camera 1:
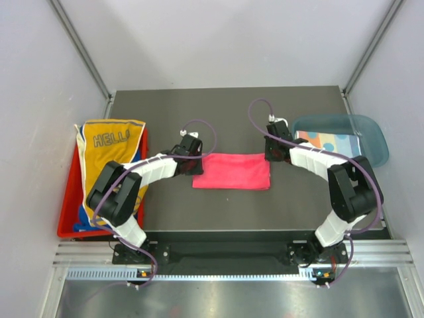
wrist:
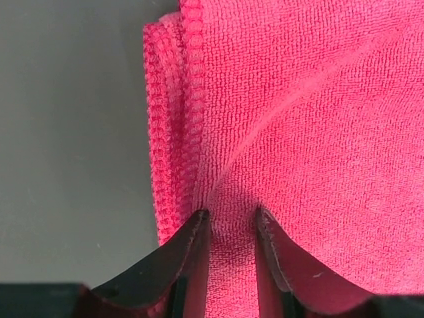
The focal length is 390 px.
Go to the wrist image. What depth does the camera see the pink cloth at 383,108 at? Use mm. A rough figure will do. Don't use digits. One hundred thirty-nine millimetres.
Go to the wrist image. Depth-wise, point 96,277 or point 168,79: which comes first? Point 168,79.
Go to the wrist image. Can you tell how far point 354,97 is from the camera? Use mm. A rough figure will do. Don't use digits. One hundred thirty-six millimetres.
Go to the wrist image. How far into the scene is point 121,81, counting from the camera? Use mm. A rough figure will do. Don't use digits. One hundred thirty-five millimetres.
